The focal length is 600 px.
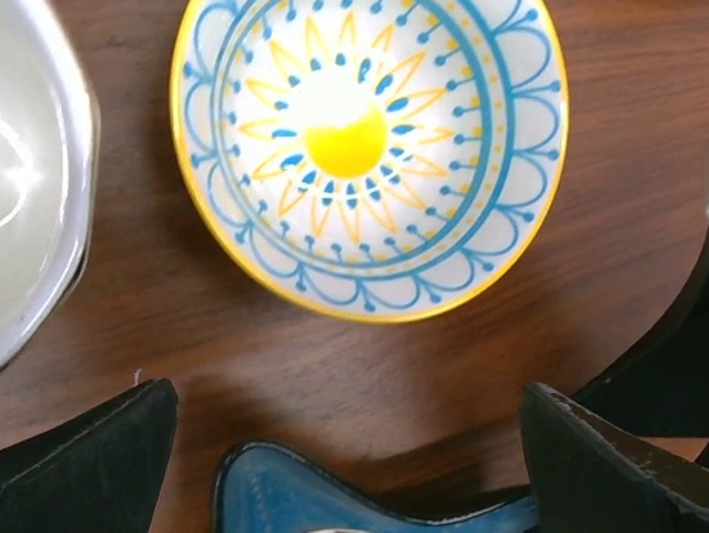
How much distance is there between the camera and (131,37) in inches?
7.71

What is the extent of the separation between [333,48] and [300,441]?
145 millimetres

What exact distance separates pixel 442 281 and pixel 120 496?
0.113 meters

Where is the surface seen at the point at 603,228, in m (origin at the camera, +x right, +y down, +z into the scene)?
(0.116, -0.018, 0.275)

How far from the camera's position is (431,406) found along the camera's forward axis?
9.94 inches

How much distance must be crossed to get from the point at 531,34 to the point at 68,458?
0.172 metres

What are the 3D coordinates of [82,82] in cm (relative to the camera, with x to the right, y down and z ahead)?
(-4.0, -2.7, 9.1)

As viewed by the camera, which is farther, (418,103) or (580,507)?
(418,103)

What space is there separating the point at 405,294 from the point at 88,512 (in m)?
0.111

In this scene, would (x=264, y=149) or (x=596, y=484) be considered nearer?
(x=596, y=484)

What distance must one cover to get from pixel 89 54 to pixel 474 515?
0.682 feet

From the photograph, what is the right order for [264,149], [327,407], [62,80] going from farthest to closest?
[327,407], [264,149], [62,80]

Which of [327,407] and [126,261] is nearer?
[126,261]

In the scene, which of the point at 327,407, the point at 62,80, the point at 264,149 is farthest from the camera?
the point at 327,407

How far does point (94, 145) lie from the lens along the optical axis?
0.093m

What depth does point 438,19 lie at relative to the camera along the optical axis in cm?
20.0

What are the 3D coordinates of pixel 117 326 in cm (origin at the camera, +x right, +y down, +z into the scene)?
(-8.0, 2.0, 20.4)

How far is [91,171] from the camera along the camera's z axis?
9.3 centimetres

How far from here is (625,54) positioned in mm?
266

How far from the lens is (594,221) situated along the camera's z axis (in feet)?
0.893

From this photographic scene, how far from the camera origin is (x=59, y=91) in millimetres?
91

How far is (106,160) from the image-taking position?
197mm
